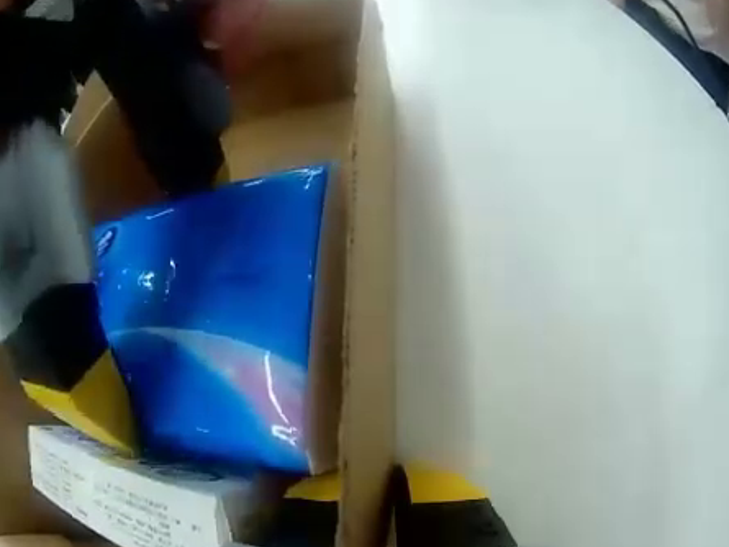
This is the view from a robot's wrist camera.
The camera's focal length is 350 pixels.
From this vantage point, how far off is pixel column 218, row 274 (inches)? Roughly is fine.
4 in from the camera.
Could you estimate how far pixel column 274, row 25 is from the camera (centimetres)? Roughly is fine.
17 cm, roughly.
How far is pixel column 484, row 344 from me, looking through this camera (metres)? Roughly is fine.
Depth: 0.13 m.
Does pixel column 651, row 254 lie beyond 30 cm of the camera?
no
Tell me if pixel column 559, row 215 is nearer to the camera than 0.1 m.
no
